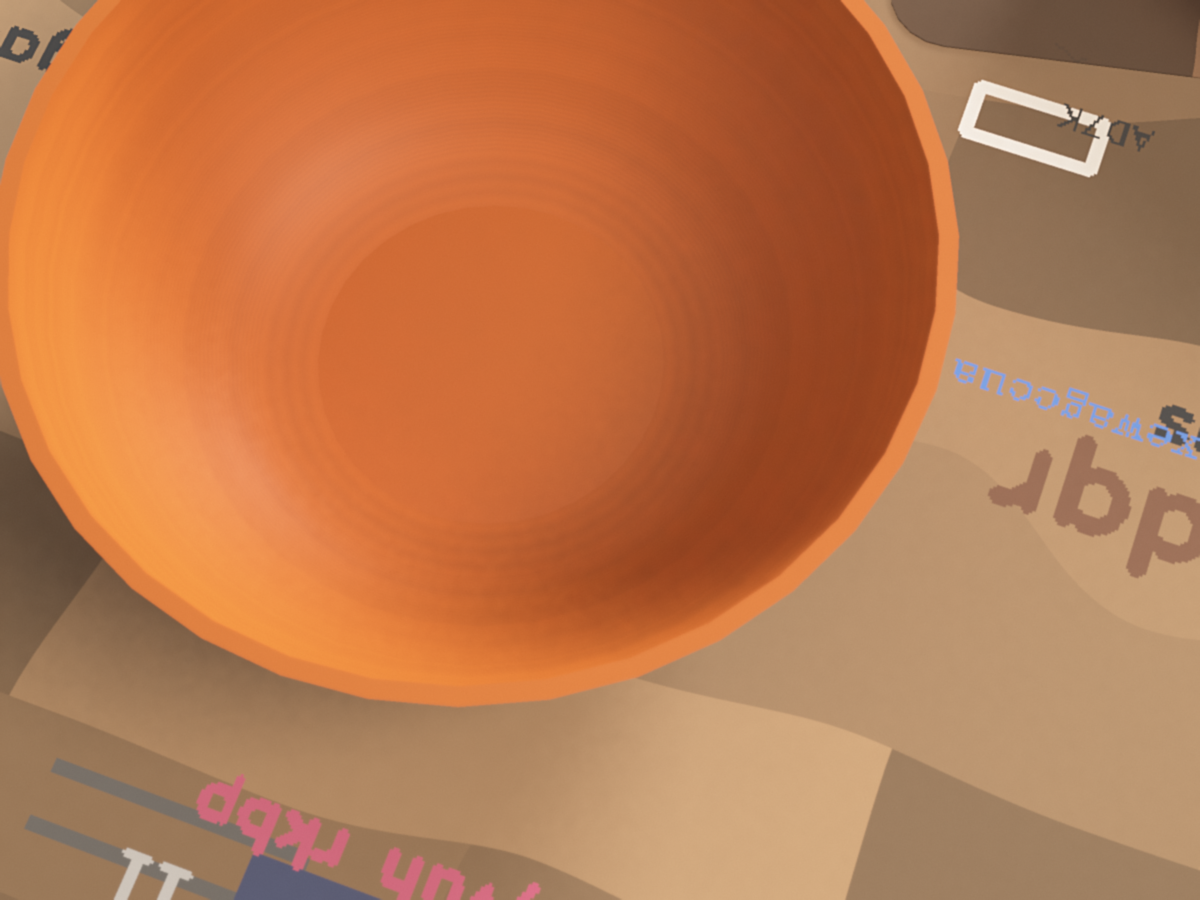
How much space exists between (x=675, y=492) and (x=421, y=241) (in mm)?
65

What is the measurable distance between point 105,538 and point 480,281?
95mm

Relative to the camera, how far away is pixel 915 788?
0.375m

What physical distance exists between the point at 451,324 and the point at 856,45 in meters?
0.086

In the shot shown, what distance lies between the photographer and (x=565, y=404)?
0.395 meters

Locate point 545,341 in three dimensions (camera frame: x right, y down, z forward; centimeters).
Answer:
(-0.9, -1.9, 40.0)

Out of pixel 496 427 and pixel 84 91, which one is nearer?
pixel 84 91

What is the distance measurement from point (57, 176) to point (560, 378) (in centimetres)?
9.1

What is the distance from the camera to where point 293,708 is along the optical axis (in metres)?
0.381

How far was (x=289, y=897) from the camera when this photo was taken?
37.0cm

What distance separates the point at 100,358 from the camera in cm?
37.2

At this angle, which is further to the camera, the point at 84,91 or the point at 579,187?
the point at 579,187

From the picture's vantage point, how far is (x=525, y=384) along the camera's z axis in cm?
39.7

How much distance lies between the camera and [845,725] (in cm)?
37.9

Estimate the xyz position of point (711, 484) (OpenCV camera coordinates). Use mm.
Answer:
(19, 6, 384)

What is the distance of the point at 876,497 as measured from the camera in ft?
1.106

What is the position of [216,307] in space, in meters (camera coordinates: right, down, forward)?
(-0.066, -0.024, 0.395)

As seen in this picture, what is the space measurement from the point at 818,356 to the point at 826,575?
0.037 metres

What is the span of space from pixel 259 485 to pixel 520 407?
0.152ft

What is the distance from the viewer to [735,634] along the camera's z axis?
1.262ft
